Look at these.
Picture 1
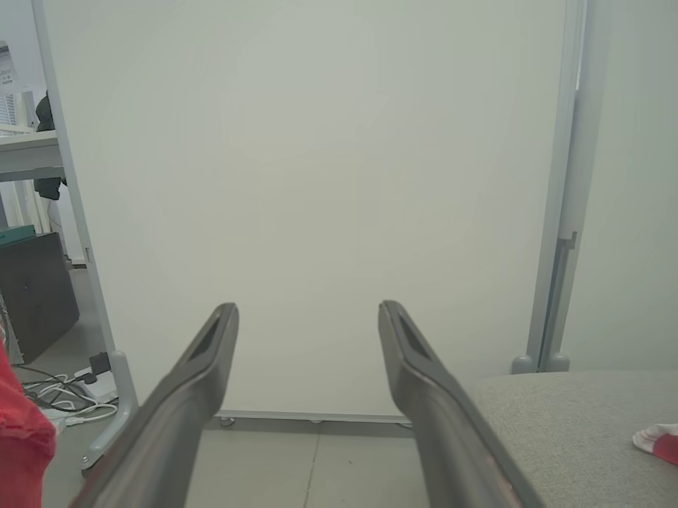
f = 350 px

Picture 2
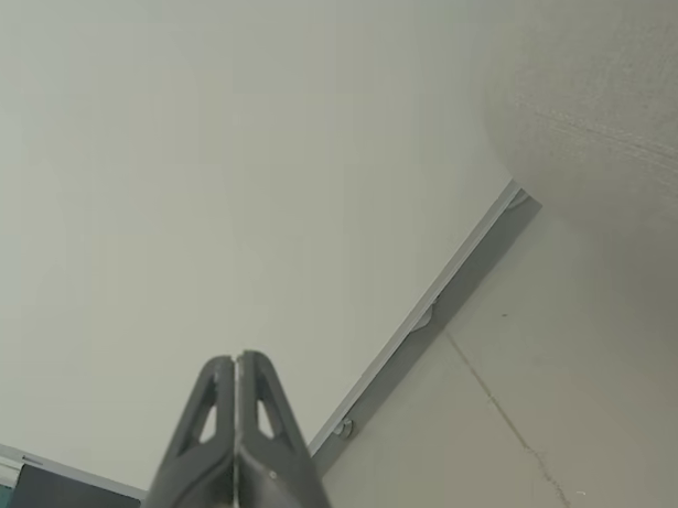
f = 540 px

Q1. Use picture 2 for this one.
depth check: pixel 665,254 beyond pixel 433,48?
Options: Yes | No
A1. No

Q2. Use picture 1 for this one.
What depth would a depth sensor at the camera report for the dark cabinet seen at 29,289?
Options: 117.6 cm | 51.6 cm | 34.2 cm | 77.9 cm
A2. 117.6 cm

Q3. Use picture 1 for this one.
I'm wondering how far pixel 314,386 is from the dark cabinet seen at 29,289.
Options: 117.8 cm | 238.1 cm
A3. 117.8 cm

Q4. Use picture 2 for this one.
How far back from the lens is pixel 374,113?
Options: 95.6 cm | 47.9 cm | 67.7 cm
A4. 67.7 cm

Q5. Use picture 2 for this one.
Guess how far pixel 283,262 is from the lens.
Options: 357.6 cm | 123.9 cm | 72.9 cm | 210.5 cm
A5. 72.9 cm

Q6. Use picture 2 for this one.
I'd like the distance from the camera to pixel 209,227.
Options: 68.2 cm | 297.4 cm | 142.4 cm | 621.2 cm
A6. 68.2 cm

